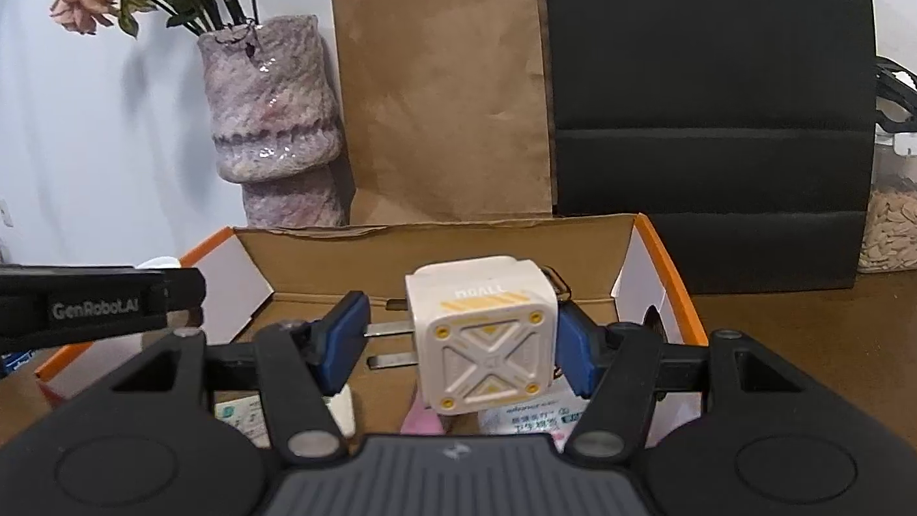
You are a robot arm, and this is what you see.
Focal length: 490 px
Q1. So how far is the white cube-shaped charger located at [482, 333] from the black paper bag located at [705, 57] in centimeters?
A1. ~27.5 cm

Q2. Does a 9.1 cm opening suffice to grasp the white cube-shaped charger across its width?
A2. yes

Q3. Is the white cube-shaped charger farther from the camera than the brown table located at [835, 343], or is it the other way around?
A3. the brown table

